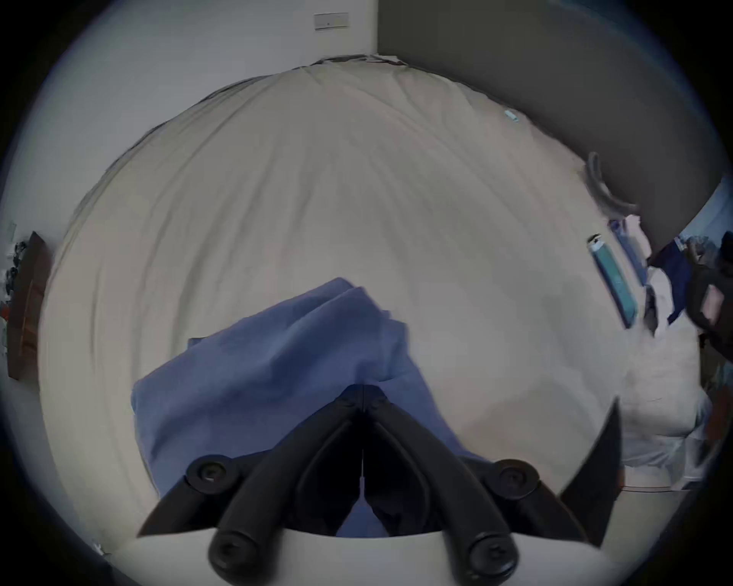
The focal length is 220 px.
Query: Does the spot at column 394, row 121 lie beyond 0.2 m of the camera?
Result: Yes
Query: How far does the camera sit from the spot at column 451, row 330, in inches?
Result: 6.5 in
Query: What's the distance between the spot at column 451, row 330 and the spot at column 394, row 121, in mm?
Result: 356 mm
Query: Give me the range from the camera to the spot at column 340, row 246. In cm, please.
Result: 19.2 cm
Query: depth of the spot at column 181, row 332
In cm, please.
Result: 15.6 cm
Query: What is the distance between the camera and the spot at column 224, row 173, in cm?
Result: 24.4 cm
